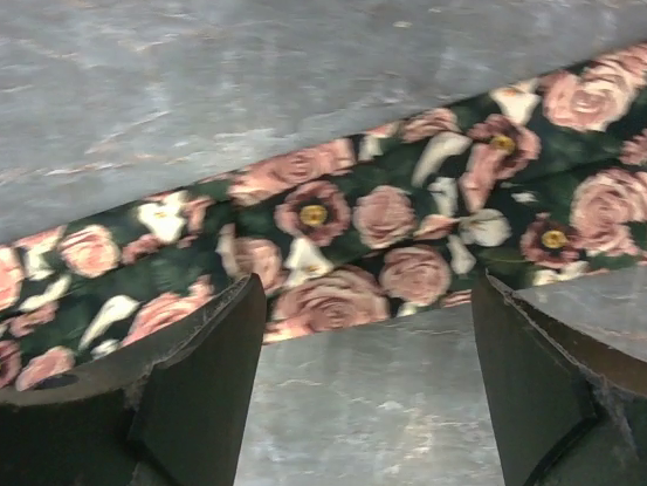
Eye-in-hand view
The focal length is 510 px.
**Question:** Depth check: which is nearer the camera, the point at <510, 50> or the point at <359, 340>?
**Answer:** The point at <510, 50>

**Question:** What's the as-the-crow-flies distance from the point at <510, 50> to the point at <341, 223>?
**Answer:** 0.084m

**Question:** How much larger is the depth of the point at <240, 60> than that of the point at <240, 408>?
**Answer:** 0.057m

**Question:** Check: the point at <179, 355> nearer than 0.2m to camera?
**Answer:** Yep

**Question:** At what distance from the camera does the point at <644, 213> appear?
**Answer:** 0.165m

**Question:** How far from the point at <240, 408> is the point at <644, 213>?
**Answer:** 0.146m

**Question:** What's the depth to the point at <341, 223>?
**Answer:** 0.181m

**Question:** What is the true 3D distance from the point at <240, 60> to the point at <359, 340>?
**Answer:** 0.111m

